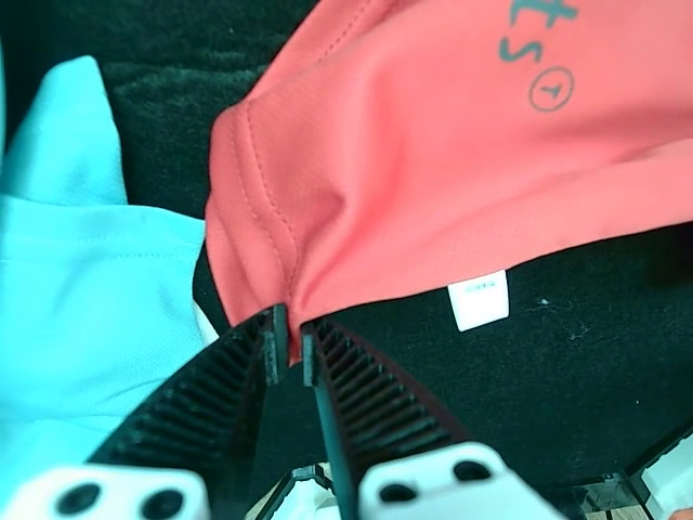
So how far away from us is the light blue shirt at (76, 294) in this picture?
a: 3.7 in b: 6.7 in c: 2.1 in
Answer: b
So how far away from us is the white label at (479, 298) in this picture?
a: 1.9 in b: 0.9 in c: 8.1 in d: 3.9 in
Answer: c
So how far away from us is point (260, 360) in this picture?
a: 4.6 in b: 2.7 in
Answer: a
